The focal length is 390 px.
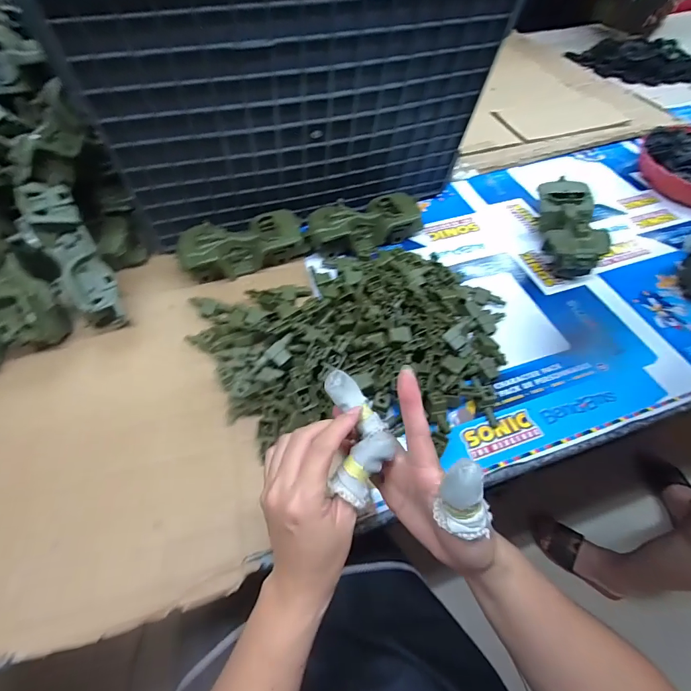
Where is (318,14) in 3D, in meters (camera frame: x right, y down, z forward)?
(-0.026, -0.323, 0.379)

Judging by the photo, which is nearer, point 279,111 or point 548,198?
point 279,111

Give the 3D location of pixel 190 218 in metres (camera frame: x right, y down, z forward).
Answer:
(-0.223, -0.182, 0.559)

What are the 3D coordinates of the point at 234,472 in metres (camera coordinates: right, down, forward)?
(-0.119, 0.136, 0.413)

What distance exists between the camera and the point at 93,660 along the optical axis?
965mm

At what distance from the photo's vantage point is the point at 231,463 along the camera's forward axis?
0.42 m

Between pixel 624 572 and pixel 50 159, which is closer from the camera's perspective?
pixel 50 159

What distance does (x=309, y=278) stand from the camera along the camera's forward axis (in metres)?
0.57

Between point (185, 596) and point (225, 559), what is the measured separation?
0.135 ft

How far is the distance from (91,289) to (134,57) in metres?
0.26

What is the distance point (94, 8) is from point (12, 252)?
30.0 cm

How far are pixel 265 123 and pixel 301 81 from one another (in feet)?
0.20

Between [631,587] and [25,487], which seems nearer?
[25,487]

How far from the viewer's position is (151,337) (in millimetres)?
525

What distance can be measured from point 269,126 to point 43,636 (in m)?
0.55

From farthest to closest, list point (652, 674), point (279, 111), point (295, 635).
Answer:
point (279, 111) → point (652, 674) → point (295, 635)

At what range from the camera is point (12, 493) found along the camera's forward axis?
399 mm

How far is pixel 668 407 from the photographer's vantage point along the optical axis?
1.476 ft

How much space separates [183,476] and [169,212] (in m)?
0.35

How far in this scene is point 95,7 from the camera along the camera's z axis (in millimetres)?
329

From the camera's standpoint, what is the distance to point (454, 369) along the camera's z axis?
1.473 ft

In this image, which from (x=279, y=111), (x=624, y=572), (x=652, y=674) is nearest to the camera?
(x=652, y=674)

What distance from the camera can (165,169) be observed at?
0.48 metres
